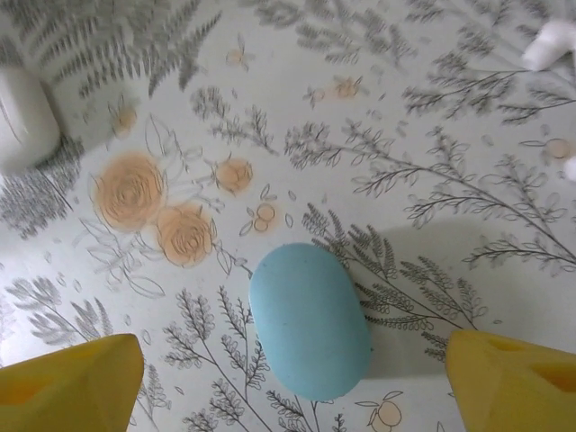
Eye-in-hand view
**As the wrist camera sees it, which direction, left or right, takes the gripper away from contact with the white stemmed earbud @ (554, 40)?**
left

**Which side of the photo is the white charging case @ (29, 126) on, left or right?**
left

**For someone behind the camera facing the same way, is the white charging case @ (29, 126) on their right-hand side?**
no

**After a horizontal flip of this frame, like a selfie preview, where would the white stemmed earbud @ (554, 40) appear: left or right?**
left

